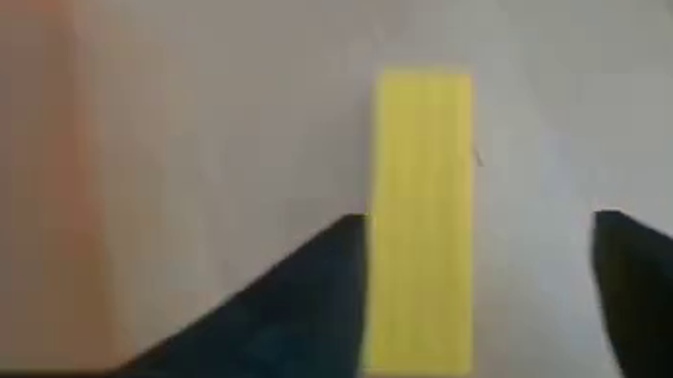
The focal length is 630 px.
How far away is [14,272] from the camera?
170mm

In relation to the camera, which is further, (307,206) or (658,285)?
(307,206)

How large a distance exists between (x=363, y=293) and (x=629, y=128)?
4.12 inches

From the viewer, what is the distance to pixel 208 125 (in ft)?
0.570

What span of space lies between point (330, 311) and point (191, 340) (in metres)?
0.018

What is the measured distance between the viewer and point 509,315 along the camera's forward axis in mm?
156

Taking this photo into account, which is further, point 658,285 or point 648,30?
point 648,30

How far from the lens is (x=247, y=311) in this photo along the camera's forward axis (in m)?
0.073

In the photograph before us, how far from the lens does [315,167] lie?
169 millimetres

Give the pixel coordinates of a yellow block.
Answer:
(423, 221)

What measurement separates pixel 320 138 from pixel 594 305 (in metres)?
0.083

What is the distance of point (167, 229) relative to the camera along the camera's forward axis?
0.554ft

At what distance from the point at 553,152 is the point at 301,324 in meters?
0.116

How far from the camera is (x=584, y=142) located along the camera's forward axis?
0.536 feet

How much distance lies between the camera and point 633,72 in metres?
0.166

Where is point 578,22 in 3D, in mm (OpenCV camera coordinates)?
(70, -48, 170)

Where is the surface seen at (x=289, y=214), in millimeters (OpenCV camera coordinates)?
(-12, 6, 167)
